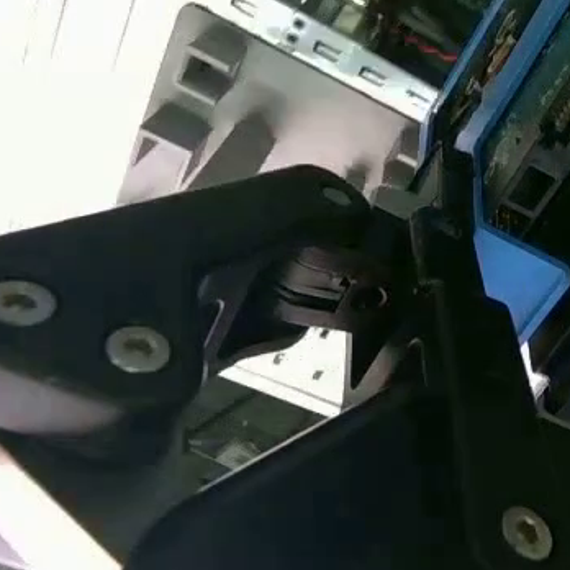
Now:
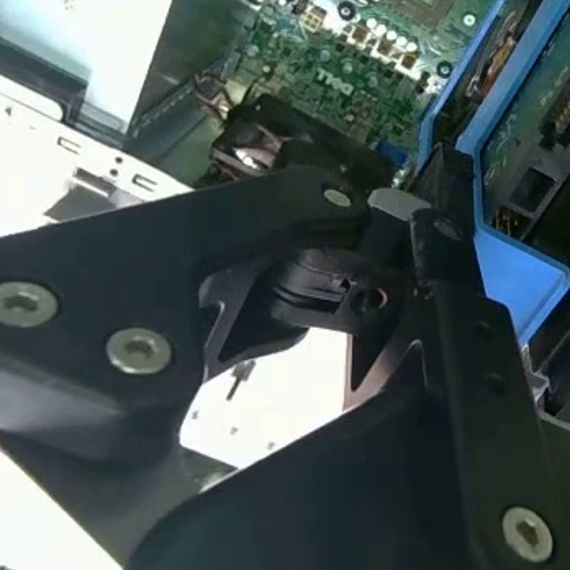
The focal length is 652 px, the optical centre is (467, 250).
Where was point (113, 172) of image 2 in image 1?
[291, 38]
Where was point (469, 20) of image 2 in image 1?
out of view
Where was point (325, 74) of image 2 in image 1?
out of view
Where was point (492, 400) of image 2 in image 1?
on the gripper
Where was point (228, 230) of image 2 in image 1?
on the gripper
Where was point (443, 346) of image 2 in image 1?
on the gripper
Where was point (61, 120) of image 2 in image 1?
out of view
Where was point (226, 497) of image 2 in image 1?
on the gripper
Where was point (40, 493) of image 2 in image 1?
on the gripper
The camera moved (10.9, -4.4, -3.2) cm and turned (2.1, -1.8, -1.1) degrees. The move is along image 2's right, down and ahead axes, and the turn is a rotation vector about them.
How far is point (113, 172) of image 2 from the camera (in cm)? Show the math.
Same point in image 1: (291, 38)
Lens distortion: small
Without the rotation = (291, 38) rotated by (-2.1, 1.8, 1.1) degrees = (318, 63)
Shift in x = 318 - 113 = 205 px
Pixels from centre = 318 - 467 = -149 px
Depth = (focal length * move right - pixels from centre * move ahead) / shift = (652 * 10.9 - (-149) * (-3.2)) / 205 = (7106.8 - 476.8) / 205 = 6630 / 205 = 32.3 cm
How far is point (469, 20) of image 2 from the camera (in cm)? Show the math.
Same point in image 1: out of view, so can't triangulate
Depth by eye ≈ 42.2 cm
